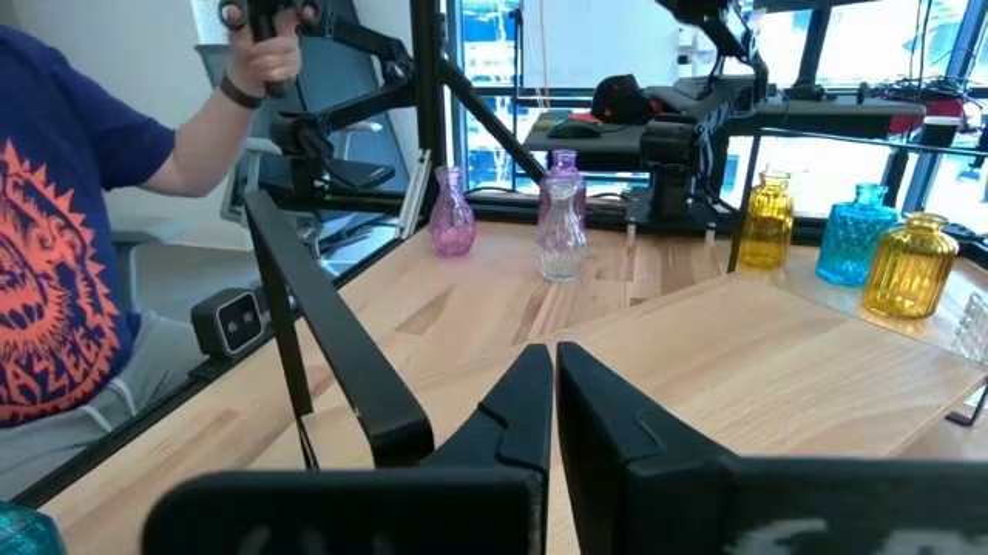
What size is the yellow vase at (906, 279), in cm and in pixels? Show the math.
Physical span ≈ 10.4 cm
Edge pixels: (894, 316), (929, 212)
Apparent span = sqrt((929 - 894)^2 + (316 - 212)^2) = 110 px
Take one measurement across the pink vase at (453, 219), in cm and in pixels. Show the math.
Physical span ≈ 11.2 cm
Edge pixels: (453, 167), (453, 256)
Apparent span = 256 - 167 = 89 px
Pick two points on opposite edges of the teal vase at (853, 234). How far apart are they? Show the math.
Physical span ≈ 11.8 cm
Edge pixels: (828, 281), (881, 185)
Apparent span = sqrt((881 - 828)^2 + (281 - 185)^2) = 110 px
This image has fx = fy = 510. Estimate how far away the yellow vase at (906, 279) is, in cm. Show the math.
Depth = focal length * physical span / apparent span = 510 * 10.4 / 110 = 48.2 cm
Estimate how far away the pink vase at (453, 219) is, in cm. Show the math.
Depth = focal length * physical span / apparent span = 510 * 11.2 / 89 = 64.2 cm
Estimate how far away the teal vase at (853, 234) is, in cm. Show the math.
Depth = focal length * physical span / apparent span = 510 * 11.8 / 110 = 54.7 cm
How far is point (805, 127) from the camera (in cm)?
102.2
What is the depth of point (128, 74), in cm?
255.6
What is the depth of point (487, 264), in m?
0.632
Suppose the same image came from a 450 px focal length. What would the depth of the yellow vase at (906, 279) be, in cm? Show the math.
Depth = focal length * physical span / apparent span = 450 * 10.4 / 110 = 42.5 cm
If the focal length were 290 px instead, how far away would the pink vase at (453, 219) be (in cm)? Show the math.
Depth = focal length * physical span / apparent span = 290 * 11.2 / 89 = 36.5 cm
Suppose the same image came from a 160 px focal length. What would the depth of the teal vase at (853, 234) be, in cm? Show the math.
Depth = focal length * physical span / apparent span = 160 * 11.8 / 110 = 17.2 cm
